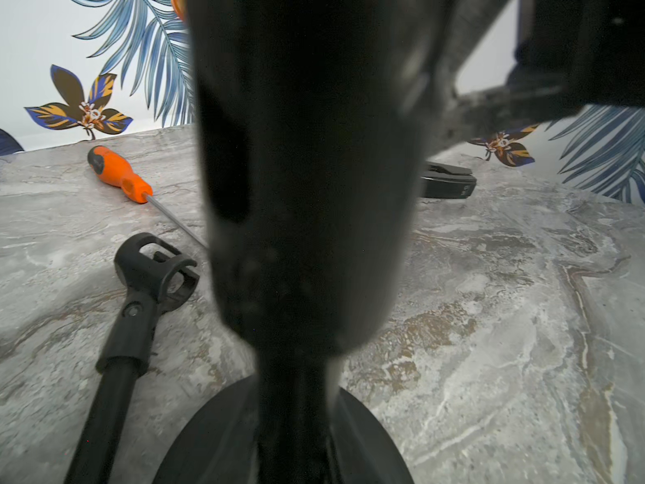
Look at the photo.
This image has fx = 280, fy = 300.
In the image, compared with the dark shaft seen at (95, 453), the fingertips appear higher.
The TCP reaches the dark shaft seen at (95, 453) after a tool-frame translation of 82mm left, 40mm down and 1mm forward.
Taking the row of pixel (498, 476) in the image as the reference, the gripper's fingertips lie above it.
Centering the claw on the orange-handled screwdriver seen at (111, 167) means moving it 195mm left and 13mm up.
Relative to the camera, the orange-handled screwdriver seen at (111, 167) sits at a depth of 296mm.
